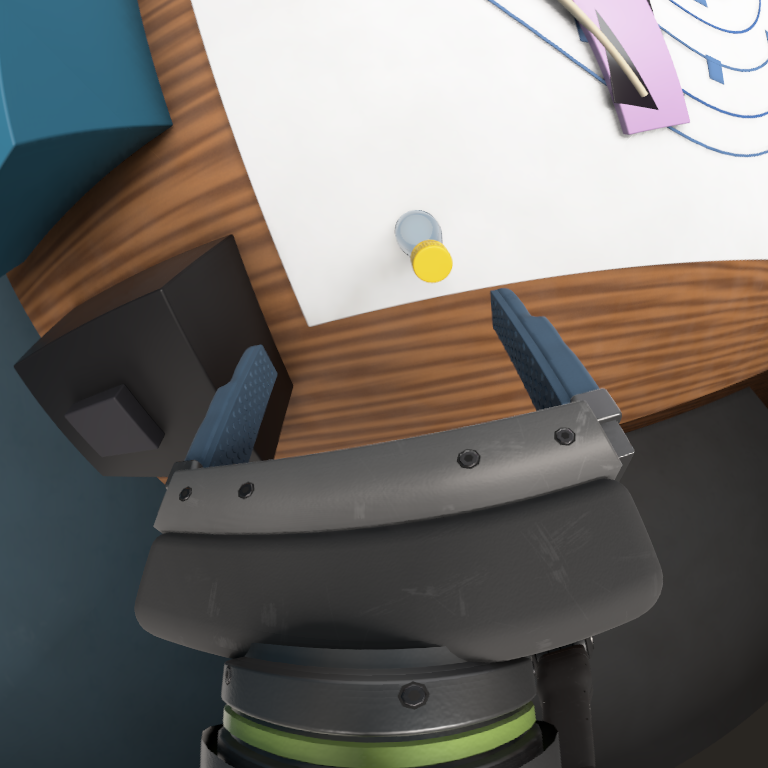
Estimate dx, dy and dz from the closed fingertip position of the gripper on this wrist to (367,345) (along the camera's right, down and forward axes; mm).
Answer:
(-13, -15, 177)

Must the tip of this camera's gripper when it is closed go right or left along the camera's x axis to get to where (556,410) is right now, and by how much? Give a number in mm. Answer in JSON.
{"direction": "right", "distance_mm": 42}

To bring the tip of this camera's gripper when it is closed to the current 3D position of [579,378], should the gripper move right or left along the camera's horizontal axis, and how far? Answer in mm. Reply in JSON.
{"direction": "right", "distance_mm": 62}

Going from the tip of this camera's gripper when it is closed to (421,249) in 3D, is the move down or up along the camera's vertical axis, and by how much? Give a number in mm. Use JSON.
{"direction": "up", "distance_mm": 52}

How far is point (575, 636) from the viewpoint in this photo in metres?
0.03

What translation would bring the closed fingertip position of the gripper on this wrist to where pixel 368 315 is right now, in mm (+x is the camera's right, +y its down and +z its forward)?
(-11, -41, 155)

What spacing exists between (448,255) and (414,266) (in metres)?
0.02

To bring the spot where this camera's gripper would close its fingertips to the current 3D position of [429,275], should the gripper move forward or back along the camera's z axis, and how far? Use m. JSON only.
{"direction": "forward", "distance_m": 0.032}

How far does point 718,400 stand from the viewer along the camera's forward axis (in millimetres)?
1477

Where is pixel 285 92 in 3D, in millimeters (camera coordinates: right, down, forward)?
(-74, -218, 169)

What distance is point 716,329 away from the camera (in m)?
0.31

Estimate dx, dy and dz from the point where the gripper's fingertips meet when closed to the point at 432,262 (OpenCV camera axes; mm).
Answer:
(32, -46, 27)

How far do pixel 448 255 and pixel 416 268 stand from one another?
0.02 metres

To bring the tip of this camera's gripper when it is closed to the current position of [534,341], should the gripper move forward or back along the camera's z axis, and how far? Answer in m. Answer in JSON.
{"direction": "back", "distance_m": 0.049}

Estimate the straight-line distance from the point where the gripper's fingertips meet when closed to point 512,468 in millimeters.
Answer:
107

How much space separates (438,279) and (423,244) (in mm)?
23

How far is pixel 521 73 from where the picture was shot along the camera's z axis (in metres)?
0.16

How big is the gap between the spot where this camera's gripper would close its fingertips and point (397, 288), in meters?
0.15

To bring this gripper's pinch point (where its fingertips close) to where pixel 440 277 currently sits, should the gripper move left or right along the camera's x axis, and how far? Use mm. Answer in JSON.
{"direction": "right", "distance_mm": 38}

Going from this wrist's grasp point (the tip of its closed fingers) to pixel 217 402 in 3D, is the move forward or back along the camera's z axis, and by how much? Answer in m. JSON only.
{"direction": "back", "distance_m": 0.029}
